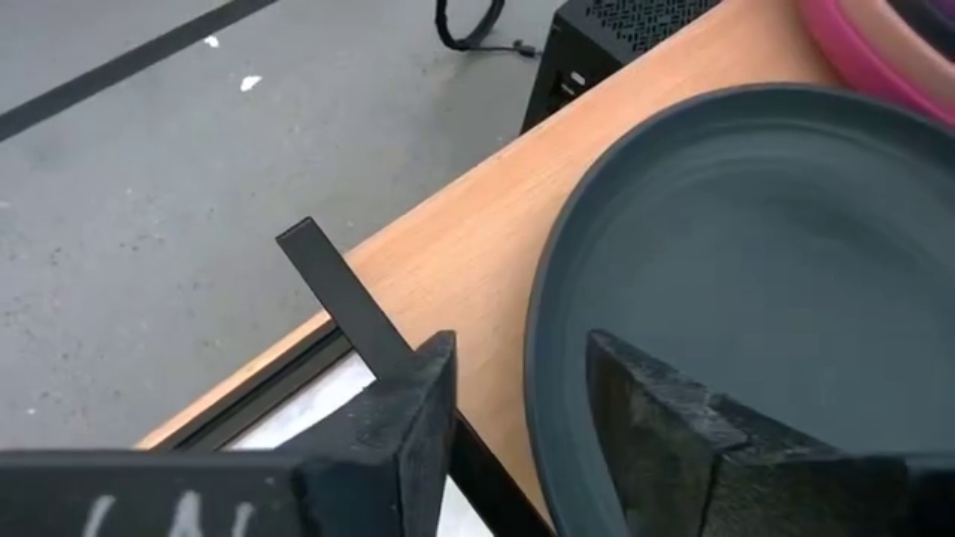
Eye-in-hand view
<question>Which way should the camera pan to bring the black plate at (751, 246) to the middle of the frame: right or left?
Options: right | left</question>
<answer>right</answer>
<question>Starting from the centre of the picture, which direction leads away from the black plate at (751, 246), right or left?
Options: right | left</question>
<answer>left</answer>
